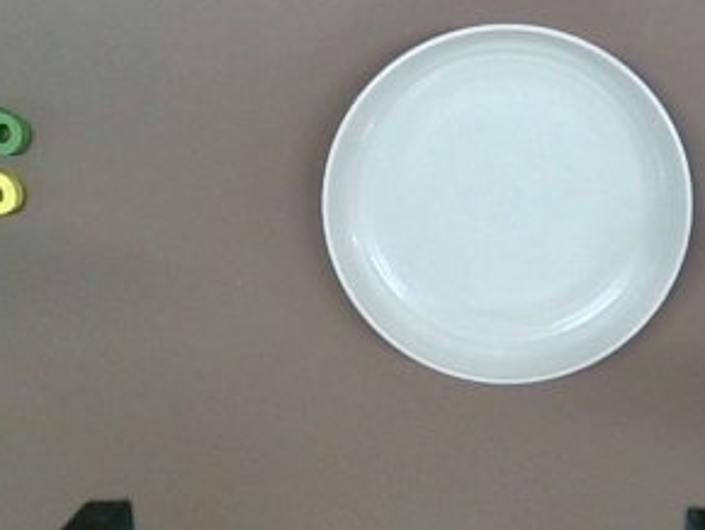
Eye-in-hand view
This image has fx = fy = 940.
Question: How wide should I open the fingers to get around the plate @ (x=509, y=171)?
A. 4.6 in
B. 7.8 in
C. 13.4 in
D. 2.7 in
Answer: B. 7.8 in

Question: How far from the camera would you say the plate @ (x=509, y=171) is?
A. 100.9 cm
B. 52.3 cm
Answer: B. 52.3 cm

